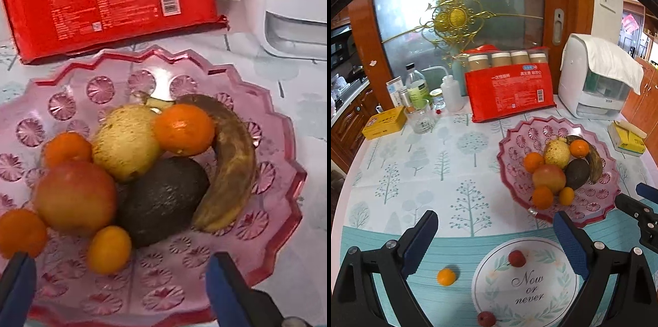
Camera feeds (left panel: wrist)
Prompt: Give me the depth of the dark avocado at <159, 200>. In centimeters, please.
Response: 25.6 cm

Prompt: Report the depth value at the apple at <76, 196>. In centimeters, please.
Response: 25.4 cm

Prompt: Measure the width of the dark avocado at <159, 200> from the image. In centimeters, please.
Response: 5.5 cm

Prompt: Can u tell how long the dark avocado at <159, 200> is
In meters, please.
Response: 0.077 m

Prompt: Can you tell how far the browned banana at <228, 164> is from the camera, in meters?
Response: 0.250 m

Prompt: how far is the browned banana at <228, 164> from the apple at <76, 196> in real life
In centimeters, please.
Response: 11.6 cm

